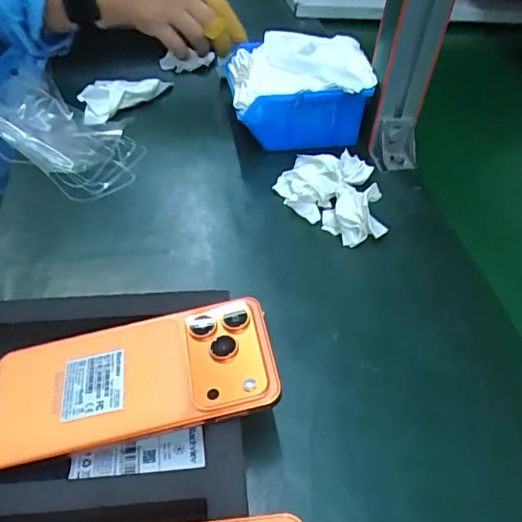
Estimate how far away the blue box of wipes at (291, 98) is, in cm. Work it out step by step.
Endpoints: (226, 79), (377, 79)
True span: about 16.0 cm
Span in pixels = 377 - 226 = 151 px
Focal length: about 510 px
Depth = focal length * true span / span in pixels = 510 * 16.0 / 151 = 54.0 cm
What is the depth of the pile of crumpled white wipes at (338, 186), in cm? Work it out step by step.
Endpoints: (294, 162), (388, 228)
True span: about 10.5 cm
Span in pixels = sqrt((388 - 294)^2 + (228 - 162)^2) = 115 px
Depth = focal length * true span / span in pixels = 510 * 10.5 / 115 = 46.6 cm
